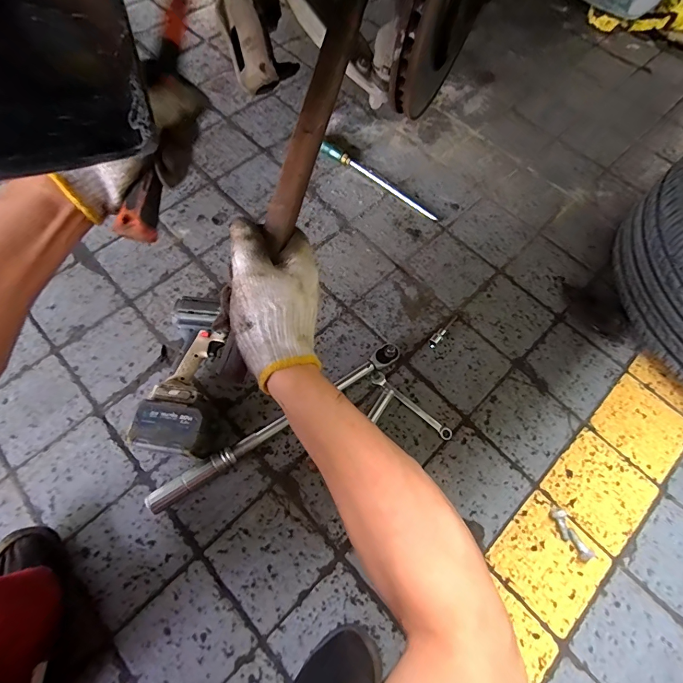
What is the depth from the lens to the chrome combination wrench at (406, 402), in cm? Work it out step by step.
Opposite edges: (372, 376), (449, 440)
Actual size parallel to the image plane ≈ 18.3 cm
Size in pixels = √((449 - 372)² + (440 - 376)²) = 100 px
Focal length ≈ 380 px
Distance = focal length · actual size / size in pixels = 380 · 18.3 / 100 = 69.5 cm
